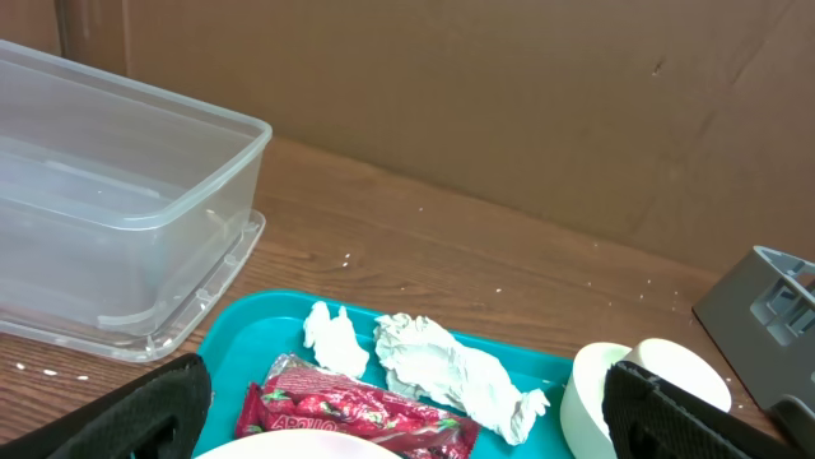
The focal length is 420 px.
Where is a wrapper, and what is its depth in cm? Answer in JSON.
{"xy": [363, 411], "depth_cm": 22.8}
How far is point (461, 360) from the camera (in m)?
0.290
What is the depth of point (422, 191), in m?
0.580
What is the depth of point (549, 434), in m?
0.295
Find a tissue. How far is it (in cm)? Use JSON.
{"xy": [445, 370], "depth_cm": 29.2}
